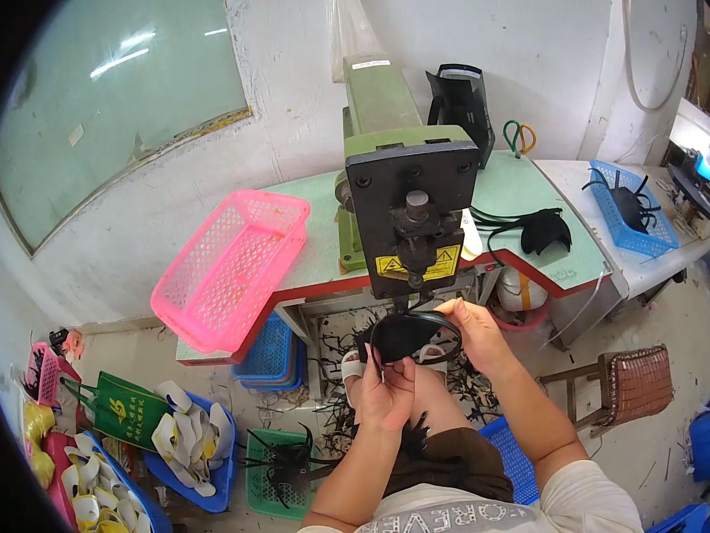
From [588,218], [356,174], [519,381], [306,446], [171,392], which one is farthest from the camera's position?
[171,392]

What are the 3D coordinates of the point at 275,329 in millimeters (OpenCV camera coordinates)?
(-395, 305, 1270)

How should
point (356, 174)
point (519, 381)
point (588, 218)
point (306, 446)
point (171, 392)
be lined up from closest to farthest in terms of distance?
point (356, 174) < point (519, 381) < point (588, 218) < point (306, 446) < point (171, 392)

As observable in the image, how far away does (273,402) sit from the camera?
3.815 ft

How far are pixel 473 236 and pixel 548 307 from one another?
46.55 inches

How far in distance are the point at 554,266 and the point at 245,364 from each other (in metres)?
1.30

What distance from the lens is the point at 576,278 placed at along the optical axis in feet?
1.42

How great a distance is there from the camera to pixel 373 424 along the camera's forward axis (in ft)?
0.99

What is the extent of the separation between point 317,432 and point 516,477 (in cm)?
90.1

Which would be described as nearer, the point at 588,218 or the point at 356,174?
the point at 356,174

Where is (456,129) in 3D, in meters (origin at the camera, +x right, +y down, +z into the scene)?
(0.059, -0.084, 0.143)

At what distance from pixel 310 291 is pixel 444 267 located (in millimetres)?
413

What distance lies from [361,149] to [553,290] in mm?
512

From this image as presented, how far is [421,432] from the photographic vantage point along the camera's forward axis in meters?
0.49

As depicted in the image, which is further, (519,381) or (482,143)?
(482,143)

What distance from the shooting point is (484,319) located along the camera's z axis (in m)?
0.31

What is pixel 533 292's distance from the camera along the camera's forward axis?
0.93 metres

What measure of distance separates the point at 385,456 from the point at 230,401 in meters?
1.22

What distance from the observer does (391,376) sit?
34.0cm

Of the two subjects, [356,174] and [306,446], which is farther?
[306,446]

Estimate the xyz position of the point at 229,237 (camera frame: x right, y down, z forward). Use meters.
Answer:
(-0.330, -0.074, 0.657)

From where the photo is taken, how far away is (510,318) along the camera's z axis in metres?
1.09

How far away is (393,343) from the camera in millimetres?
305
